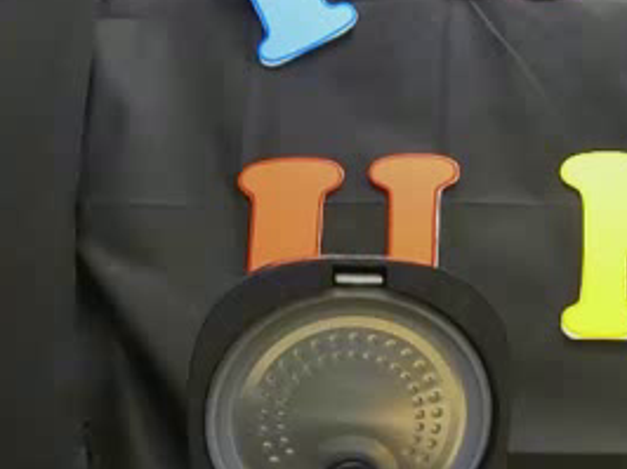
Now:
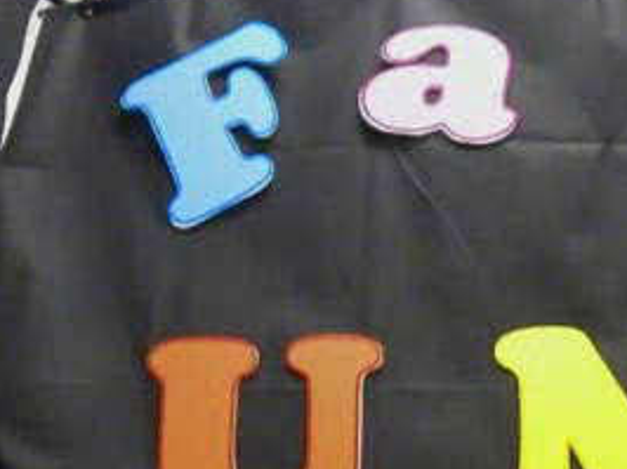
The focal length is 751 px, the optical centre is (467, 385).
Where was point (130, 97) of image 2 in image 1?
out of view
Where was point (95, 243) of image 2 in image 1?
[188, 82]
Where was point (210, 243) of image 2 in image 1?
[298, 78]
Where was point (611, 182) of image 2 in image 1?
out of view
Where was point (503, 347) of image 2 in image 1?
[568, 168]
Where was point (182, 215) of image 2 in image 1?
[271, 55]
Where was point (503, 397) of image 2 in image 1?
[568, 211]
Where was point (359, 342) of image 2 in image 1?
[436, 161]
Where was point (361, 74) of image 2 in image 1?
out of view
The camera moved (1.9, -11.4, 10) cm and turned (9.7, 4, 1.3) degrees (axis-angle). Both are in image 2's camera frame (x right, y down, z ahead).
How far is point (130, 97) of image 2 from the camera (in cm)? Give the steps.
Same point in image 1: out of view, so can't triangulate
Estimated depth ≈ 100.6 cm
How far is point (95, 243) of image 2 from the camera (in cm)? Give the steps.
Same point in image 1: (188, 82)
Lens distortion: too large to triangulate
Estimated depth ≈ 97.4 cm
